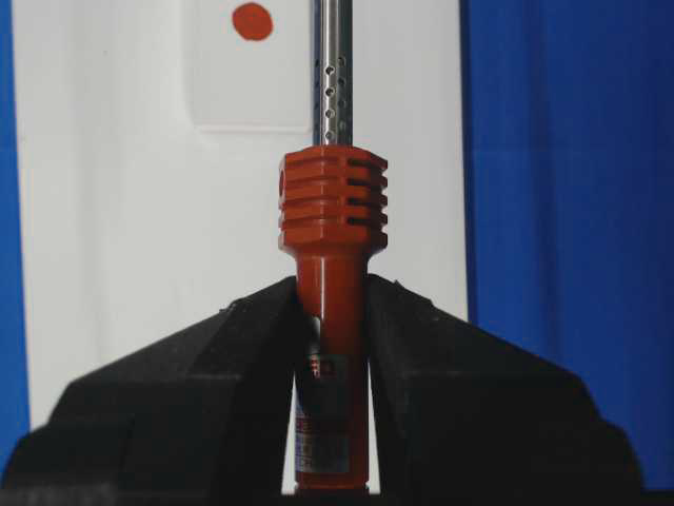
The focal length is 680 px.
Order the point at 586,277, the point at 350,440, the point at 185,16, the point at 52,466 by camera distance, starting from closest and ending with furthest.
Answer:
the point at 52,466 → the point at 350,440 → the point at 185,16 → the point at 586,277

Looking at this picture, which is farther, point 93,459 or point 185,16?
point 185,16

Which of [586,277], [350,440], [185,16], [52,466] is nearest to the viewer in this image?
[52,466]

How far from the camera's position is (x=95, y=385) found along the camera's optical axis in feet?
0.258

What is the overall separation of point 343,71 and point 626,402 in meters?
0.322

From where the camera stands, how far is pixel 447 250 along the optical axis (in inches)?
14.55

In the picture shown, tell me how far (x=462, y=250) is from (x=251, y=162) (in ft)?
0.403

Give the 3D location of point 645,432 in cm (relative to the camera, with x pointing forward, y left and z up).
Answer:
(40.2, -18.4, -10.0)

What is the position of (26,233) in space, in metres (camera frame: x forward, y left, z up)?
(0.323, 0.144, 0.014)

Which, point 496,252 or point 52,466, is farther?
point 496,252

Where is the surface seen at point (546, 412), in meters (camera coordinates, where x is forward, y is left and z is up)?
(0.076, -0.024, -0.017)

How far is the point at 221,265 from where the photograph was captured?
34.2 centimetres

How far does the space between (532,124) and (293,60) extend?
14.3 cm

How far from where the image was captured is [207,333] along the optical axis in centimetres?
10.3

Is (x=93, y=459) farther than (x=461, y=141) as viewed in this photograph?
No

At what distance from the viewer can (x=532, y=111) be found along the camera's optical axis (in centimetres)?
38.6

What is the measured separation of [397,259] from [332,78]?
215mm

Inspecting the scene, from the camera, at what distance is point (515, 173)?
0.385 metres

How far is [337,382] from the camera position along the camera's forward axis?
5.60 inches

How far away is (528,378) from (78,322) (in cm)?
28.7

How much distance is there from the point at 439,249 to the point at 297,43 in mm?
129

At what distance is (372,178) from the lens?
15.0 centimetres

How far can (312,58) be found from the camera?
0.336 meters
